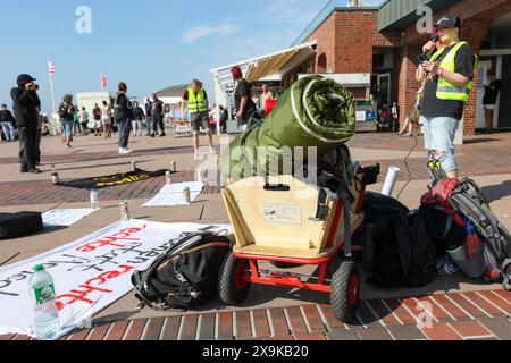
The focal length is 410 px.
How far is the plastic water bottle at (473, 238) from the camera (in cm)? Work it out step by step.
Edges: (468, 219), (468, 257)
Physical span ≈ 27.6 cm
Apparent span = 257 - 219 = 38 px
Distance = focal length × physical span / apparent span = 410 × 27.6 / 38 = 297.8 cm
